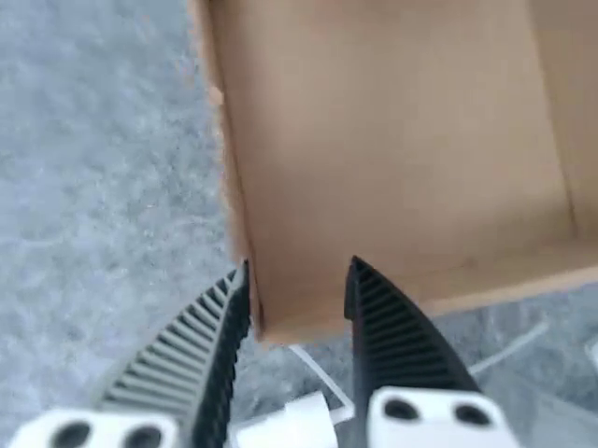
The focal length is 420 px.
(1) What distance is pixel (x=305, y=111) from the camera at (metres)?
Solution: about 0.187 metres
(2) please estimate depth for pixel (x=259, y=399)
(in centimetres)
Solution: about 17.6 centimetres
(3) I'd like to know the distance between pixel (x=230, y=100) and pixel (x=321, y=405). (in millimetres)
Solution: about 134 millimetres
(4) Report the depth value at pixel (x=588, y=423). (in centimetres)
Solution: about 18.1 centimetres
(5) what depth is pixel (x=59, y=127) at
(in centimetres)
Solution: about 17.3 centimetres
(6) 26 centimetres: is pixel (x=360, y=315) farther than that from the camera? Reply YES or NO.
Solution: NO
